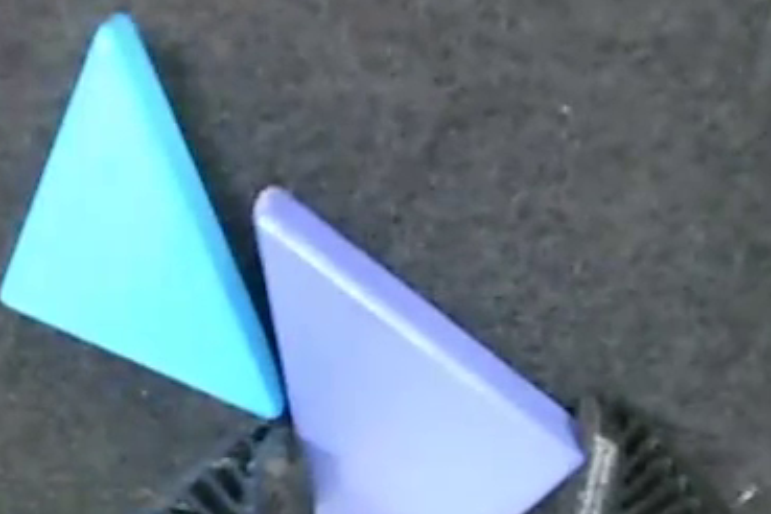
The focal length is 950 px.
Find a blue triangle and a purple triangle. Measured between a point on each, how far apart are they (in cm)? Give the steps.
Blue triangle: pixel (141, 220), depth ≈ 10.7 cm
Purple triangle: pixel (402, 408), depth ≈ 11.5 cm
Gap in the image plane ≈ 3.7 cm
Depth gap = 11.5 - 10.7 = 0.8 cm
Distance = √(gap in the image plane² + depth gap²) = √(3.7² + 0.8²) = 3.8 cm
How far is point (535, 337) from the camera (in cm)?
11.5
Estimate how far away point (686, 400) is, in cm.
11.9
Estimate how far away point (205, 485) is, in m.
0.107
